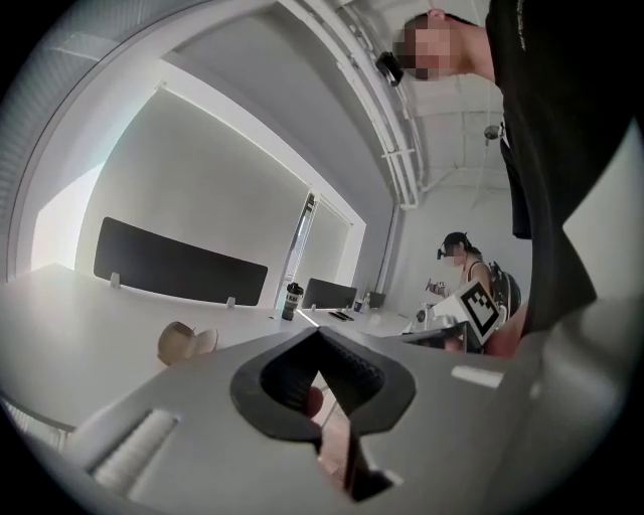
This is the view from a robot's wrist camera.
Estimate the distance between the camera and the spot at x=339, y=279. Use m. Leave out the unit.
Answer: 1.8
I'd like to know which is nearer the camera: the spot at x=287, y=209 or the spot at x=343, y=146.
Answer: spot at x=287, y=209
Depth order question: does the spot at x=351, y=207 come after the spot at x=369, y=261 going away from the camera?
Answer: Nope
